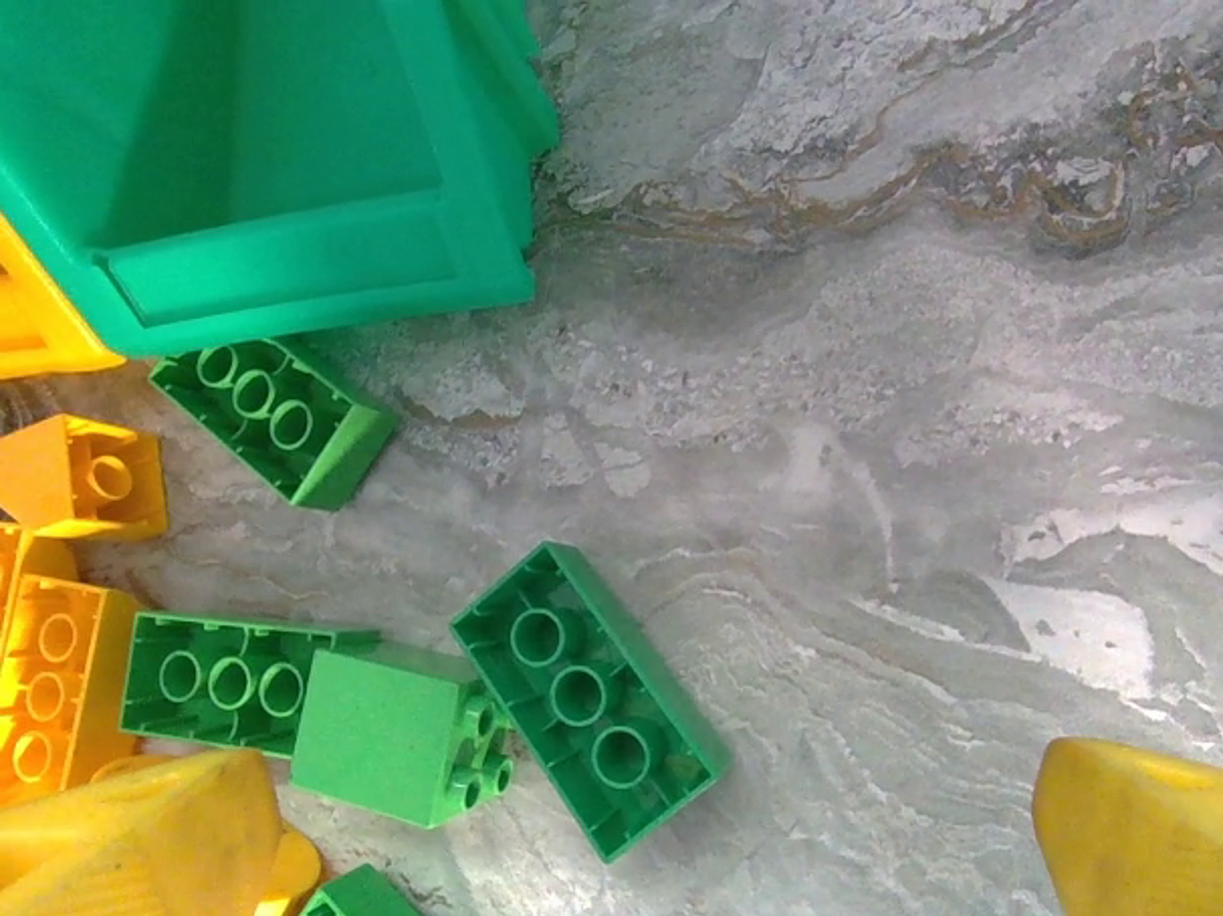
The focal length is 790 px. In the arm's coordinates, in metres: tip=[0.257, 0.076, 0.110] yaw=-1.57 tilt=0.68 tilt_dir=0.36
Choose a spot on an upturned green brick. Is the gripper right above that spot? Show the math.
Upturned green brick: pixel (588, 697)
Where the gripper would land: (771, 709)
Gap right in the image ≈ -0.040 m
Gap up in the image ≈ 0.004 m
Image right, in the arm's axes = (cos(yaw), sin(yaw)) = (cos(-1.57), sin(-1.57)) = (0.001, -1.000)
Image up, in the arm's axes = (-sin(yaw), cos(yaw)) = (1.000, 0.001)
Move = gap right × image right + gap up × image up = -0.040 × (0.001, -1.000) + 0.004 × (1.000, 0.001) = (0.004, 0.040) m
Target = tip + move = (0.257, 0.076) + (0.004, 0.040) = (0.261, 0.116) m
Length of the move = √(0.004² + 0.040²) = 0.040 m
Lined up (within 0.02 m)? 0.040 ≥ 0.02, so no
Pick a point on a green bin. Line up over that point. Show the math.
Green bin: pixel (265, 162)
Where the gripper would land: (771, 709)
Gap right in the image ≈ -0.147 m
Gap up in the image ≈ 0.164 m
Image right, in the arm's axes = (cos(yaw), sin(yaw)) = (cos(-1.57), sin(-1.57)) = (0.001, -1.000)
Image up, in the arm's axes = (-sin(yaw), cos(yaw)) = (1.000, 0.001)
Move = gap right × image right + gap up × image up = -0.147 × (0.001, -1.000) + 0.164 × (1.000, 0.001) = (0.164, 0.147) m
Target = tip + move = (0.257, 0.076) + (0.164, 0.147) = (0.421, 0.223) m
Length of the move = √(0.164² + 0.147²) = 0.220 m
Already lined up (within 0.02 m)? 0.220 ≥ 0.02, so no
